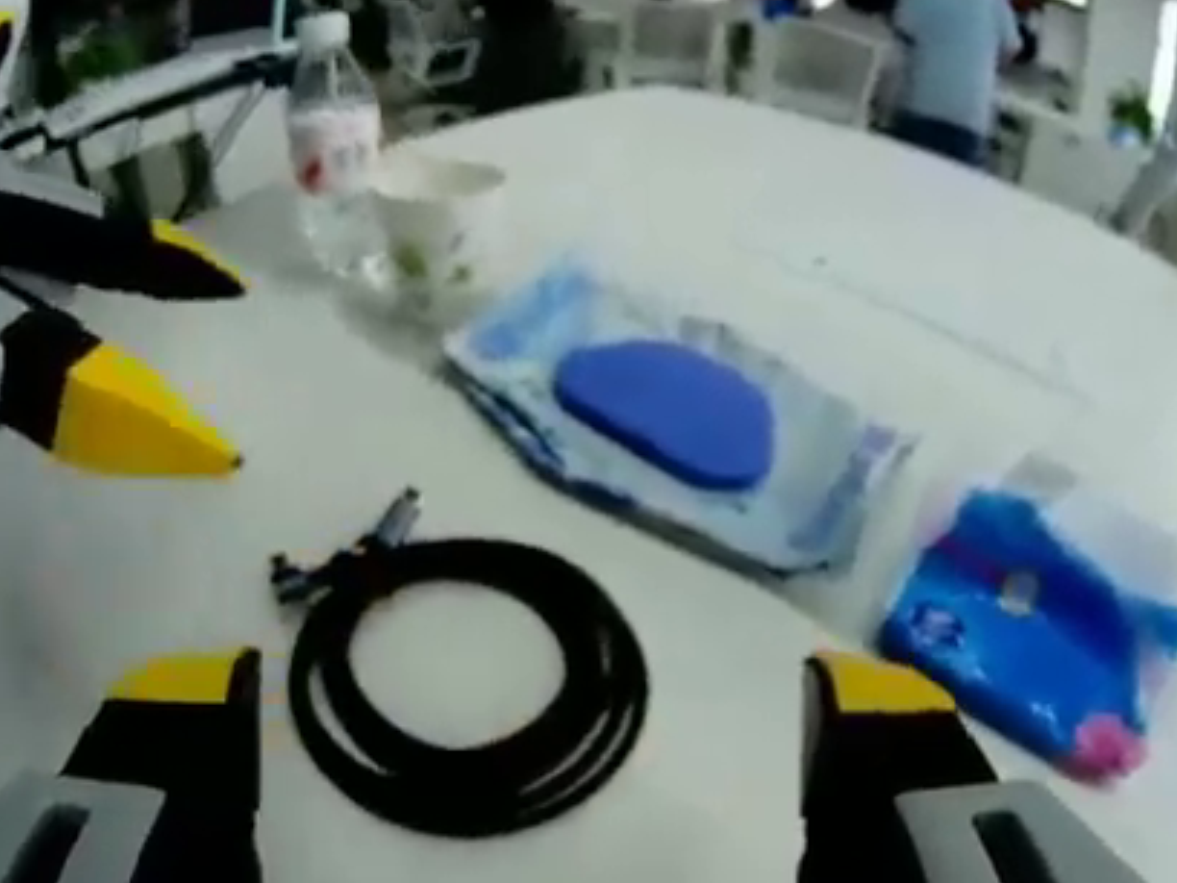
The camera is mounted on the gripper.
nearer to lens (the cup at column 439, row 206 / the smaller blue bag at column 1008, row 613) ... The smaller blue bag
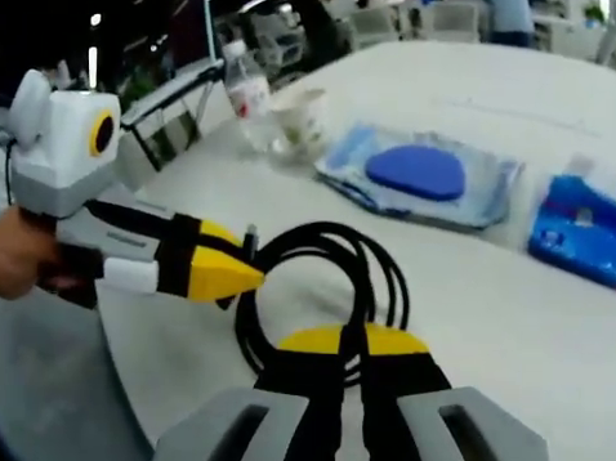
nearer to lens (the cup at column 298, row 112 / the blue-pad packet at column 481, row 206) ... The blue-pad packet
